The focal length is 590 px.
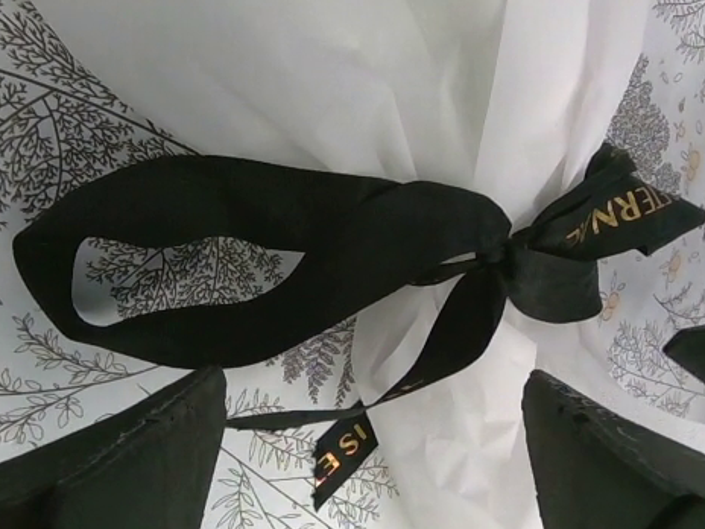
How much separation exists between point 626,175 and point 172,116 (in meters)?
0.146

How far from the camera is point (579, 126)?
180 millimetres

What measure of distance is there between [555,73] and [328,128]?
6.3 centimetres

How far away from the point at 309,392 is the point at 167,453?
11.2 cm

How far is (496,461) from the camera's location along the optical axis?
0.197 meters

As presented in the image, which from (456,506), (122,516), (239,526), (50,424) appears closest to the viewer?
(122,516)

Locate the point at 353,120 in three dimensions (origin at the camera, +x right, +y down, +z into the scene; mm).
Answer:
(0, -37, 155)

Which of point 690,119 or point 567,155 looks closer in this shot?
point 567,155

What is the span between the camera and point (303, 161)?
0.163 meters

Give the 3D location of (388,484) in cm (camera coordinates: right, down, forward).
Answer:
(1.6, 9.6, 25.2)

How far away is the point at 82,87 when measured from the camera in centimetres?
16.0

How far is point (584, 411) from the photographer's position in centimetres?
10.7

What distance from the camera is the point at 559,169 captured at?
183mm

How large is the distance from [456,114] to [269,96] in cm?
4.9

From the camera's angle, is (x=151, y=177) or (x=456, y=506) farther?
(x=456, y=506)

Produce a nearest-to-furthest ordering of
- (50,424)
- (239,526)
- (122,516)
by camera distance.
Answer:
(122,516) < (50,424) < (239,526)

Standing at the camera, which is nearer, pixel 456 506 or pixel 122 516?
pixel 122 516

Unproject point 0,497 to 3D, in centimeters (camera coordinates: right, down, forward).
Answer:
(-4.0, 2.7, 6.7)

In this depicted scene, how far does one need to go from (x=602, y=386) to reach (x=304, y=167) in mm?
244

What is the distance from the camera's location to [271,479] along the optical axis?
0.713 ft

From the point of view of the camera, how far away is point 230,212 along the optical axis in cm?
15.0

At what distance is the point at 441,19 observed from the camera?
145 millimetres

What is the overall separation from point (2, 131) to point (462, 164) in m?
0.119
